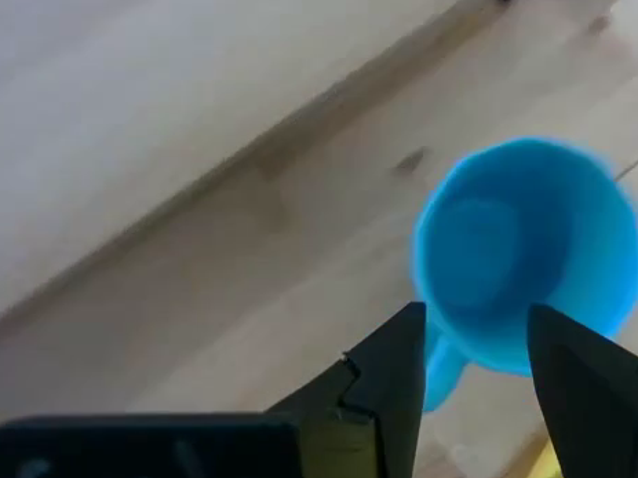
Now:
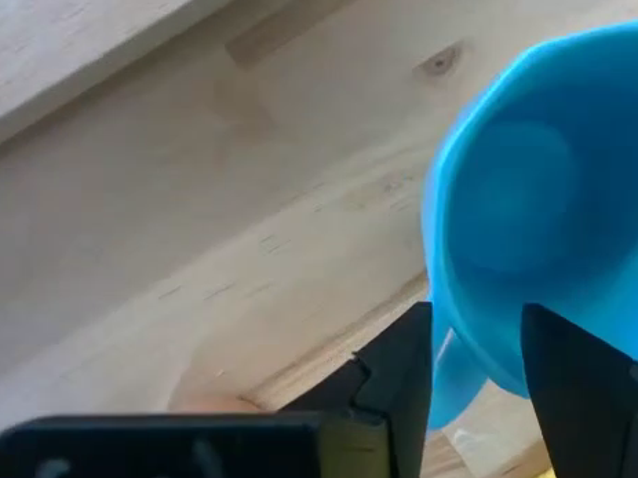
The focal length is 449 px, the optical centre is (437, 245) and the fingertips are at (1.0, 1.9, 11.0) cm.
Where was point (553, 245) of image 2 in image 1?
[507, 285]
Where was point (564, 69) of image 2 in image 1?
[490, 167]
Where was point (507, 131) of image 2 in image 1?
[464, 205]
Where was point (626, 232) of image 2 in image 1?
[553, 267]
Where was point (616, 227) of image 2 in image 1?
[547, 265]
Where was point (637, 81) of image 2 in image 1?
[535, 169]
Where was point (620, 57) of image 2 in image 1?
[519, 157]
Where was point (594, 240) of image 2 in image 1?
[534, 276]
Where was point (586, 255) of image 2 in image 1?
[530, 288]
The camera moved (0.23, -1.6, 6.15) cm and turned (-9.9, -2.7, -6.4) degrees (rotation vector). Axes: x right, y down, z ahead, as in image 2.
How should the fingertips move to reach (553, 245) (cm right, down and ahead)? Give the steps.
In image 1: (507, 285)
Lens distortion: small
Without the rotation = (507, 285) rotated by (9.9, 2.7, 6.4) degrees = (528, 216)
Parallax in y = 216 - 245 = -29 px
Pixels from centre = 216 - 245 = -29 px
Depth = (focal length × move down - pixels from centre × move ahead) / parallax = (449 × (-1.6) - (-29) × 6.15) / (-29) = (-718.4 - (-178.35)) / (-29) = -540.05 / (-29) = 18.6 cm
Right of the camera = (x - centre x) × depth / focal length = (553 - 437) × 18.6 / 449 = 4.8 cm
Down from the camera = (y - centre y) × depth / focal length = (245 - 245) × 18.6 / 449 = 0.0 cm
Offset = (right, down, depth) - fingertips = (4.8, 0.0, 18.6) - (1.0, 1.9, 11.0) = (3.8, -1.9, 7.6) cm
Between the fingers? no
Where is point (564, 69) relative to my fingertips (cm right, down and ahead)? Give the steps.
In image 1: (490, 167)
Lens distortion: small
Without the rotation = (490, 167) rotated by (9.9, 2.7, 6.4) degrees = (528, 91)
Parallax in x = 528 - 564 = -36 px
Pixels from centre = 528 - 437 = 91 px
Depth = (focal length × move right - pixels from centre × move ahead) / parallax = (449 × 0.23 - 91 × 6.15) / (-36) = (103.27 - 559.65) / (-36) = -456.38 / (-36) = 12.7 cm
Right of the camera = (x - centre x) × depth / focal length = (564 - 437) × 12.7 / 449 = 3.6 cm
Down from the camera = (y - centre y) × depth / focal length = (69 - 245) × 12.7 / 449 = -5.0 cm
Offset = (right, down, depth) - fingertips = (3.6, -5.0, 12.7) - (1.0, 1.9, 11.0) = (2.6, -6.9, 1.7) cm
Between the fingers? no
